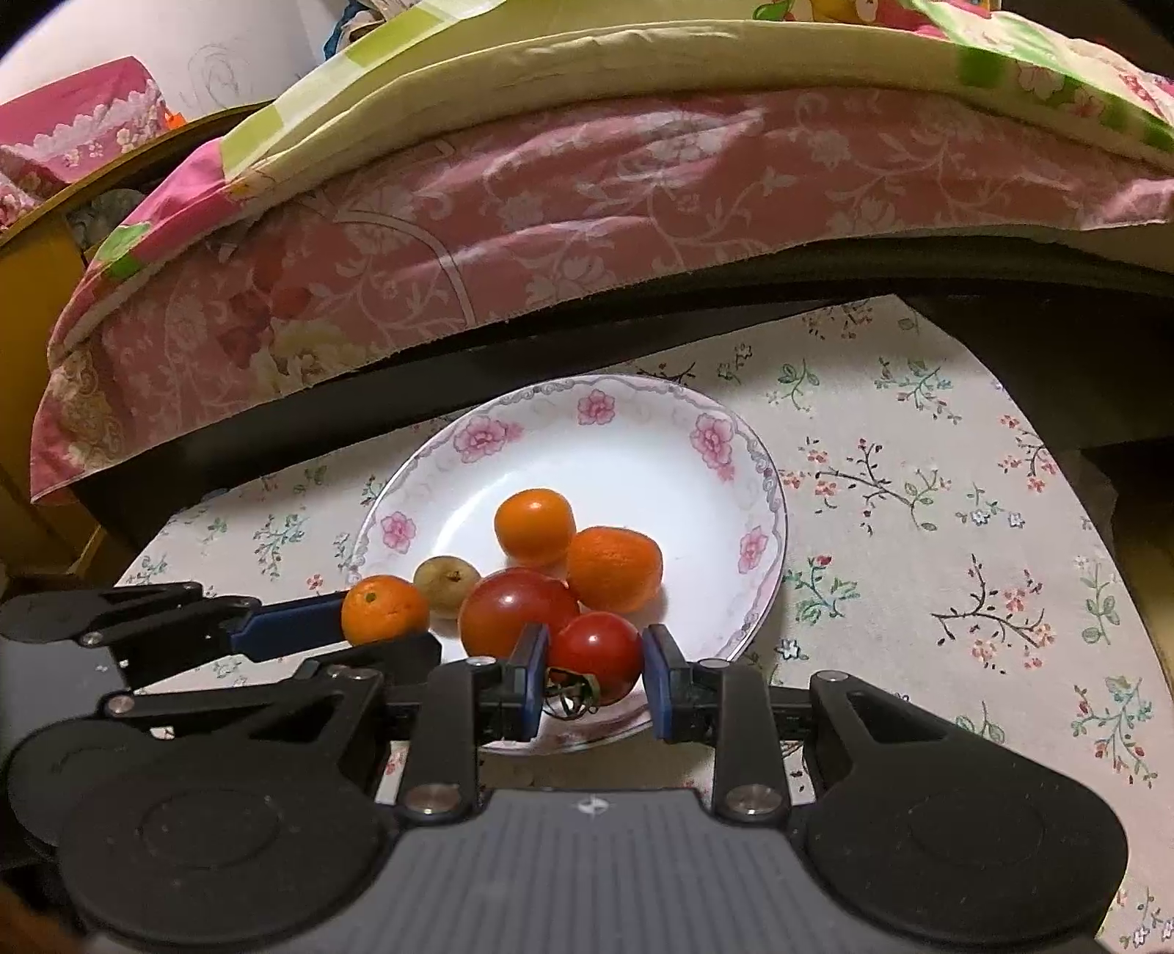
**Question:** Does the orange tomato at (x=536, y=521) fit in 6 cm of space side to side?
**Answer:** yes

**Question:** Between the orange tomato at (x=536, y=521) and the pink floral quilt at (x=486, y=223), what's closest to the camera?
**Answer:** the orange tomato

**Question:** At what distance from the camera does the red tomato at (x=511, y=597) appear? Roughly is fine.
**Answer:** approx. 18 cm

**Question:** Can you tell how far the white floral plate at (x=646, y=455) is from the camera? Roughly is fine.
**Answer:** approx. 25 cm

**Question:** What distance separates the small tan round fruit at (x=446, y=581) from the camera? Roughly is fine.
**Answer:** approx. 21 cm

